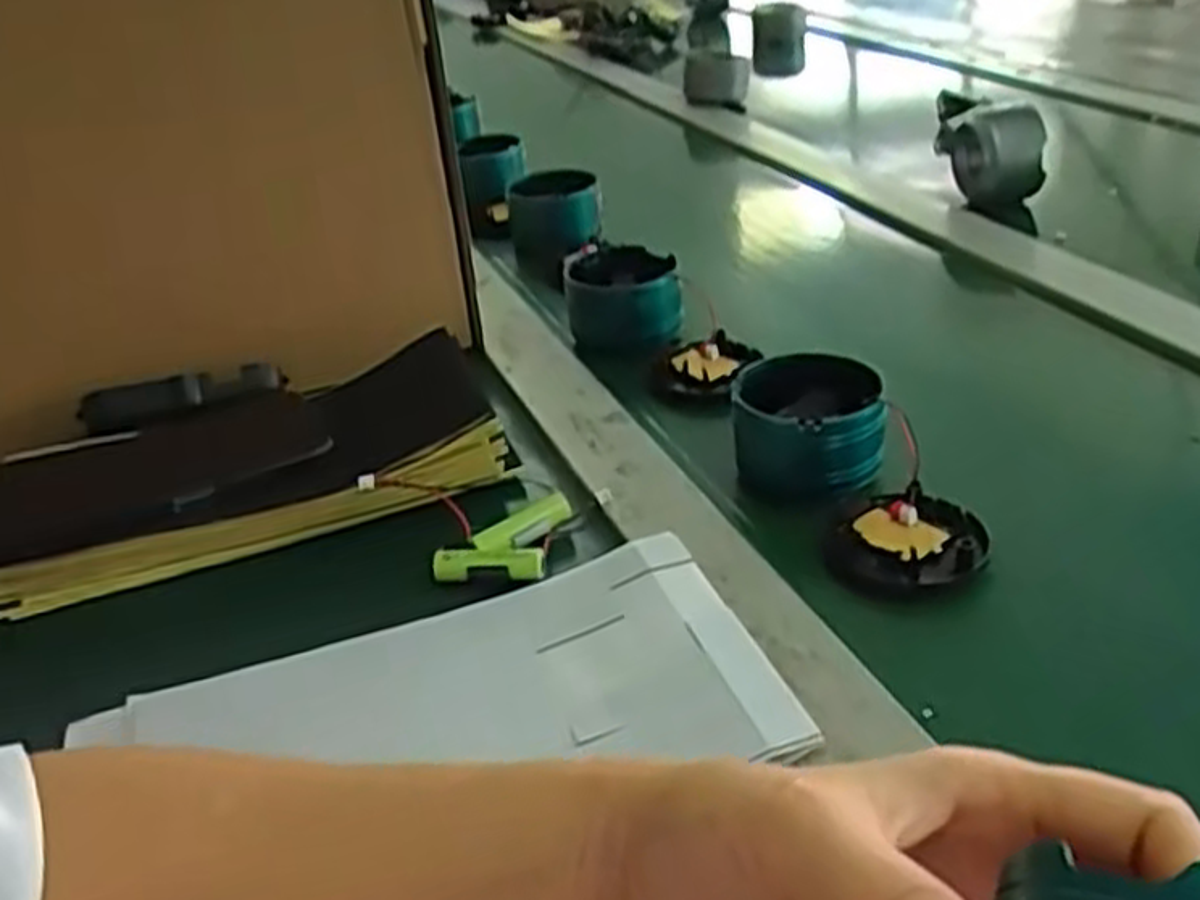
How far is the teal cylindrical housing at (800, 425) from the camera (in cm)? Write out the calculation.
Endpoints: (731, 421), (887, 421)
Actual size ≈ 7.9 cm
Size in pixels = 887 − 731 = 156 px
Focal length ≈ 1100 px
Depth = focal length × actual size ÷ size in pixels = 1100 × 7.9 ÷ 156 = 55.7 cm
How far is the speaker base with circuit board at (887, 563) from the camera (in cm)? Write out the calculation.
Endpoints: (823, 540), (990, 540)
Actual size ≈ 7.5 cm
Size in pixels = 990 − 823 = 167 px
Depth = focal length × actual size ÷ size in pixels = 1100 × 7.5 ÷ 167 = 49.4 cm
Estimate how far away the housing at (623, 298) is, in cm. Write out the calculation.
Endpoints: (565, 298), (682, 298)
Actual size ≈ 7.7 cm
Size in pixels = 682 − 565 = 117 px
Depth = focal length × actual size ÷ size in pixels = 1100 × 7.7 ÷ 117 = 72.4 cm
